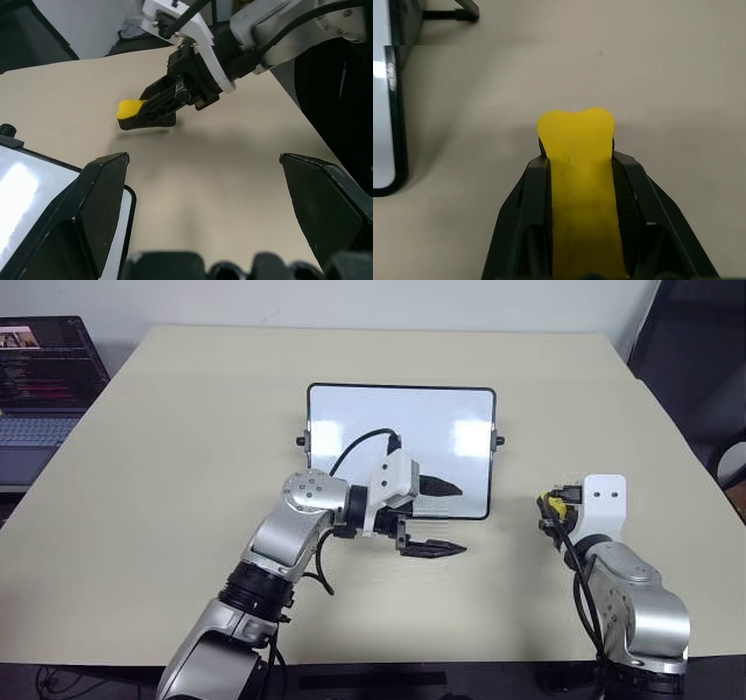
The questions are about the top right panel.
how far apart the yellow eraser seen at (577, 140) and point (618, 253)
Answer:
The distance is about 4.5 centimetres.
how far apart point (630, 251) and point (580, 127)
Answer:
The distance is about 5.1 centimetres.
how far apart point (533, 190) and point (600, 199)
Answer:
The distance is about 2.7 centimetres.
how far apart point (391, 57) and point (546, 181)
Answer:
The distance is about 9.7 centimetres.
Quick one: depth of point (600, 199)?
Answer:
I'd say 8.5 centimetres.
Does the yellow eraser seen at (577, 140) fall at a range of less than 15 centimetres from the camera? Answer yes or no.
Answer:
Yes.
